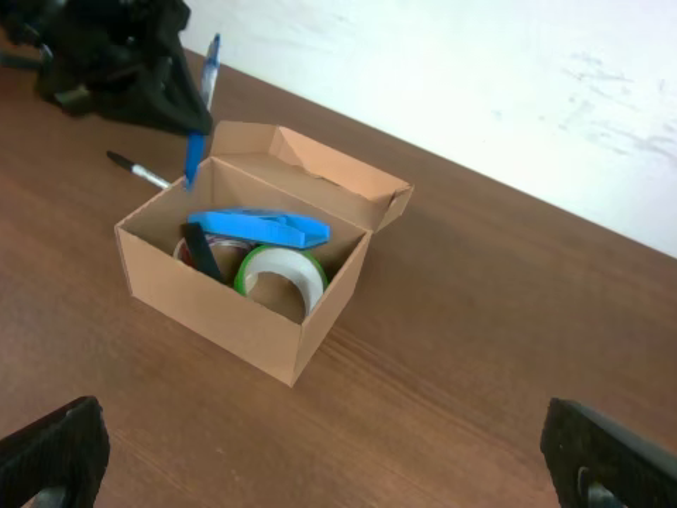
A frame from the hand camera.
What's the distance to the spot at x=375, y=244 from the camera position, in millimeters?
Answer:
577 millimeters
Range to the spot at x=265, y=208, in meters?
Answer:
0.49 meters
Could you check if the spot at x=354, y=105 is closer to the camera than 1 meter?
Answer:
yes
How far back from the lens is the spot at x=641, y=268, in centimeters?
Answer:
63 centimeters
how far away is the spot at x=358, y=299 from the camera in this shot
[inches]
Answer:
20 inches
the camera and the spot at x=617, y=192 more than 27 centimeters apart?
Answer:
yes
